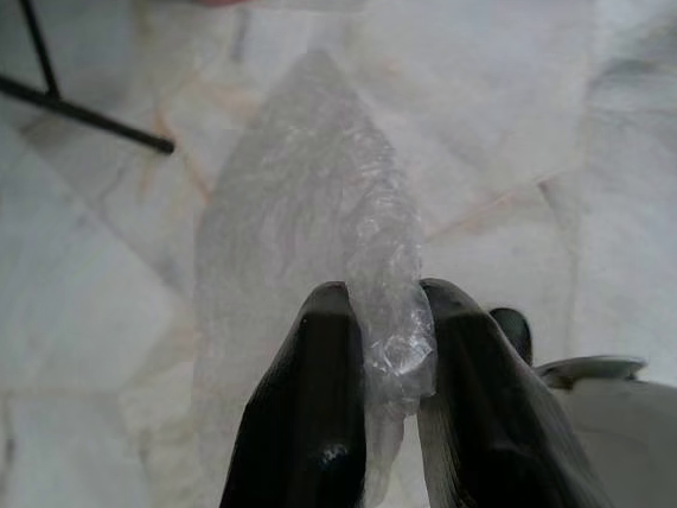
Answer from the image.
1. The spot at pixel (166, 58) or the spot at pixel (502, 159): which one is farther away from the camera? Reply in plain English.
The spot at pixel (166, 58) is more distant.
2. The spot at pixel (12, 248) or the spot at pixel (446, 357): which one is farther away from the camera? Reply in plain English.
The spot at pixel (12, 248) is more distant.
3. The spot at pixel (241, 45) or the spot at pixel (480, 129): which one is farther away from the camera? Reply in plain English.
The spot at pixel (241, 45) is more distant.
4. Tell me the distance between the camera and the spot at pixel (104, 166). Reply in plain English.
84.0 centimeters from the camera.
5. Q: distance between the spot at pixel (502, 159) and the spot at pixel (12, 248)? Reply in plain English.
That's roughly 83.2 centimeters.
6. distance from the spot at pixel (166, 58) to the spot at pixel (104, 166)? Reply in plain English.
Roughly 21.4 centimeters in a straight line.
